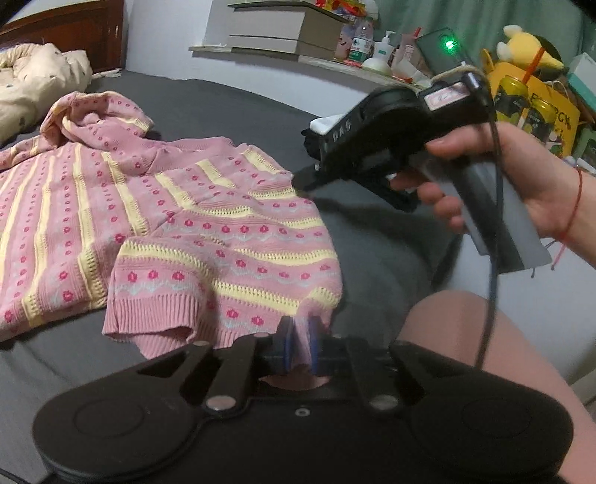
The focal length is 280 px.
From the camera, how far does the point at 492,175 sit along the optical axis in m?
0.146

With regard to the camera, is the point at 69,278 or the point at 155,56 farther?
the point at 155,56

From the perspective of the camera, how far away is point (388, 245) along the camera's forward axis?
0.854 feet

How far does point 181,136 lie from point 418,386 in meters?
0.443

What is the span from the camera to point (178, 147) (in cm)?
32.3

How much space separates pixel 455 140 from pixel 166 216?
0.221 metres

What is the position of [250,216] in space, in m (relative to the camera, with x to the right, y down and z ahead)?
(-0.044, -0.033, 0.226)

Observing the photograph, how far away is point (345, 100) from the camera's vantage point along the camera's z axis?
577 millimetres

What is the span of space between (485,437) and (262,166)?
30.9cm

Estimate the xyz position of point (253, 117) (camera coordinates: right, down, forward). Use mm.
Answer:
(-103, -286, 515)

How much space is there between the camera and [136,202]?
0.220 meters

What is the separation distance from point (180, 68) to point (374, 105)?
114.5cm

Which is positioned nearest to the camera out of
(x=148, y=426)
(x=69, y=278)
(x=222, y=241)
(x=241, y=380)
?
(x=148, y=426)

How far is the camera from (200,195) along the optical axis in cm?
24.0

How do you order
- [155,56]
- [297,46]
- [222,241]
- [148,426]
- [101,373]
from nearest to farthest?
[148,426] → [101,373] → [222,241] → [297,46] → [155,56]

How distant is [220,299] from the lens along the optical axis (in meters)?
0.169

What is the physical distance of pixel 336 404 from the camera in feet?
0.204

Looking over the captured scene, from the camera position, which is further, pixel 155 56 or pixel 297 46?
pixel 155 56

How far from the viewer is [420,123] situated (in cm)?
15.7

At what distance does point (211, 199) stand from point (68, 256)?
135 mm

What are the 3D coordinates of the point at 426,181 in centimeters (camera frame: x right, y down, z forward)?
(8.8, -5.3, 18.0)

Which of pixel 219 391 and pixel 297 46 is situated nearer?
pixel 219 391

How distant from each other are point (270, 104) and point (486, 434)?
73.1cm
